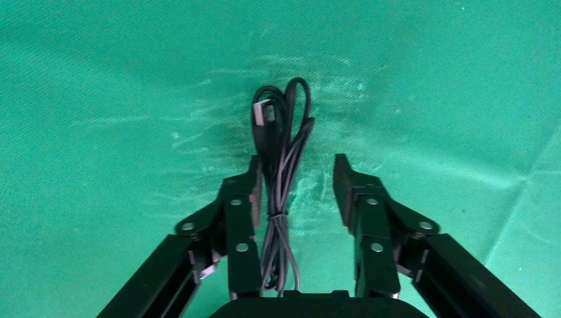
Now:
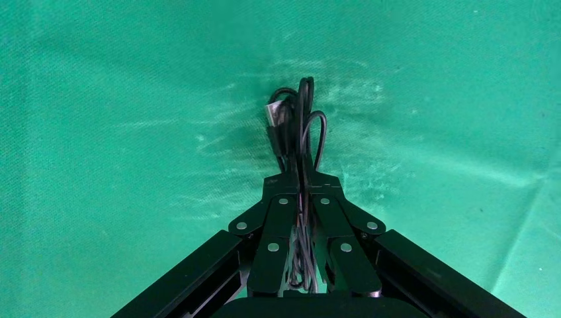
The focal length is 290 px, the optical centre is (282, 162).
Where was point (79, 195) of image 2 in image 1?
[49, 192]
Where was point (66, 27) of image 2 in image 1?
[28, 16]
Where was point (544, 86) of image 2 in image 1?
[530, 87]
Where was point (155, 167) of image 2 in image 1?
[128, 164]
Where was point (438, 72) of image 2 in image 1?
[423, 71]
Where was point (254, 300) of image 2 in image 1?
on the gripper
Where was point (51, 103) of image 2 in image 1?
[15, 97]
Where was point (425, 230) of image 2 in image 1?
hidden
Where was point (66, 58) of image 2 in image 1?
[29, 49]
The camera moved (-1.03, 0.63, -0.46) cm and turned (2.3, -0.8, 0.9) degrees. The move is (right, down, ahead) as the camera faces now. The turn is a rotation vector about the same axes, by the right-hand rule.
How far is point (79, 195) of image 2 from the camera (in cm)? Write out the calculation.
Match in image 1: (49, 192)
Lens distortion: small
Without the rotation = (49, 192) rotated by (-2.3, 0.8, -0.9) degrees = (55, 207)
Disparity in x = 55 - 79 = -24 px
Pixels from centre = 55 - 282 = -227 px
Depth = (focal length × move right - pixels from centre × move ahead) / disparity = (290 × (-1.03) - (-227) × (-0.46)) / (-24) = (-298.7 - 104.42) / (-24) = -403.12 / (-24) = 16.8 cm
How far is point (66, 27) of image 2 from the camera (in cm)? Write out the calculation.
Match in image 1: (28, 16)
Lens distortion: small
Without the rotation = (28, 16) rotated by (-2.3, 0.8, -0.9) degrees = (38, 36)
Disparity in x = 38 - 66 = -28 px
Pixels from centre = 38 - 282 = -244 px
Depth = (focal length × move right - pixels from centre × move ahead) / disparity = (290 × (-1.03) - (-244) × (-0.46)) / (-28) = (-298.7 - 112.24) / (-28) = -410.94 / (-28) = 14.7 cm
